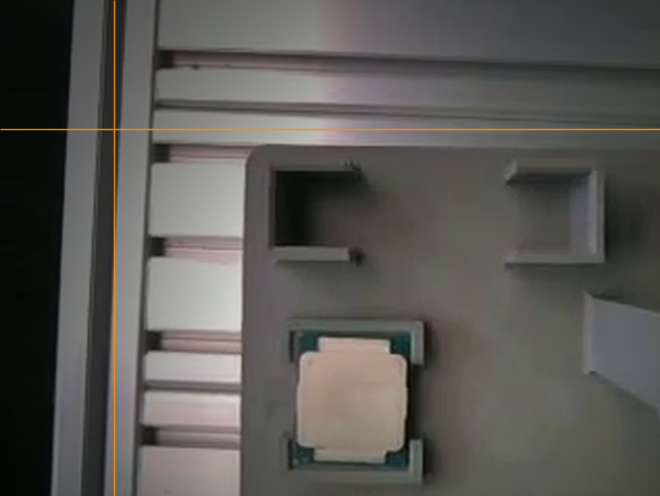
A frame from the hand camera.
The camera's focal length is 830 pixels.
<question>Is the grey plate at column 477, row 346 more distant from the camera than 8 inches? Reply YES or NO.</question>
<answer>YES</answer>
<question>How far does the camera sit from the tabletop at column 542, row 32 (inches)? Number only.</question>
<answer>13.5</answer>
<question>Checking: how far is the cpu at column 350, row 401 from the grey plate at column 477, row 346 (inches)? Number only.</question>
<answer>2.2</answer>
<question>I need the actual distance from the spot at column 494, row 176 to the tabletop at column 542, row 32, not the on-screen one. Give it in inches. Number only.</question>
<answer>2.6</answer>
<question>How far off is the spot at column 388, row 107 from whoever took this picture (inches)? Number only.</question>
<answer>13.8</answer>
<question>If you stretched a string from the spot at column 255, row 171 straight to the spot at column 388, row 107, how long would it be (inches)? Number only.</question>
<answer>2.5</answer>
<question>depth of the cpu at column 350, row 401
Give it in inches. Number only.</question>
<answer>12.9</answer>
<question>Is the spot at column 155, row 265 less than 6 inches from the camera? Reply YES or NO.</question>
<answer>NO</answer>
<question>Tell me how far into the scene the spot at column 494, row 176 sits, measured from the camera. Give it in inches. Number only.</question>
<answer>13.3</answer>
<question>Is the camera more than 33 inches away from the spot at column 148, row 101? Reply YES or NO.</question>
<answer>NO</answer>
